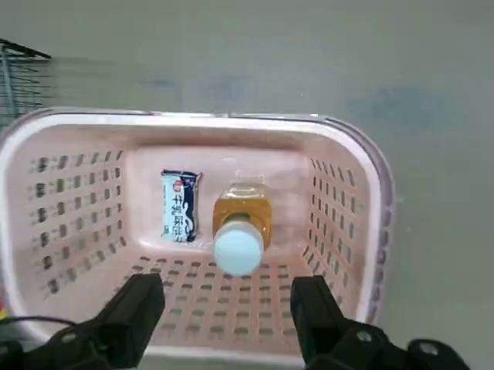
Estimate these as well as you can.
how long the packet is? Reply in plain English.
Answer:
I'd guess 8.9 cm.
I'm about to grab the packet. How wide is it? Reply in plain English.
Answer:
Probably around 4.0 cm.
distance camera the pink basket
Reply in plain English.
Answer:
It's about 26.0 cm away.
Between the packet and the bottle, what's closest to the camera? Reply in plain English.
Answer:
Pretty sure it's the bottle.
